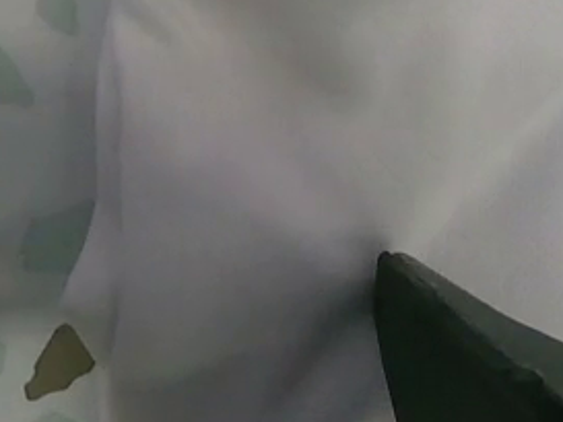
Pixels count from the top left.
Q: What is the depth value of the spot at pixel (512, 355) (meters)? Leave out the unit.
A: 0.100
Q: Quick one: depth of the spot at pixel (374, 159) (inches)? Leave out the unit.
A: 5.8
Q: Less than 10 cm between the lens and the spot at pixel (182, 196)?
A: No
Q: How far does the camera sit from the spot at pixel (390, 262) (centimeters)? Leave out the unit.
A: 14.4
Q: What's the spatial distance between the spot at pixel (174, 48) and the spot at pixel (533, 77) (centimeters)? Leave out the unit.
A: 6.7
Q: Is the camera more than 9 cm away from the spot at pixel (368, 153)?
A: Yes
